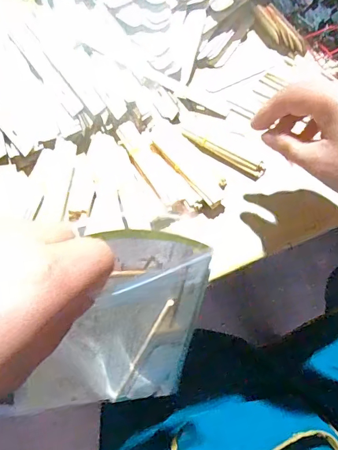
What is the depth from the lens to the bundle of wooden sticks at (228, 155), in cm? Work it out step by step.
Opposite edges: (181, 133), (264, 174)
Actual span across the line of sight ≈ 10.0 cm
Apparent span = √((264 - 181)² + (174 - 133)²) = 93 px
Focal length ≈ 400 px
Depth = focal length × actual span / apparent span = 400 × 10.0 / 93 = 43.0 cm
